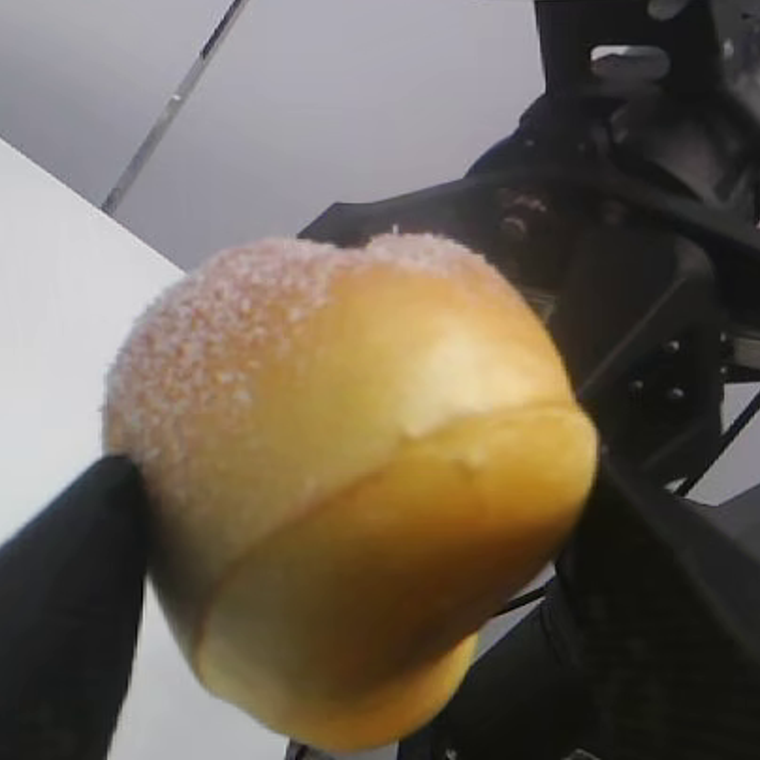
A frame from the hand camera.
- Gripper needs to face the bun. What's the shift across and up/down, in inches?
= left: 0.1; up: 1.0
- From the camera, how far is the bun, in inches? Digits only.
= 3.5
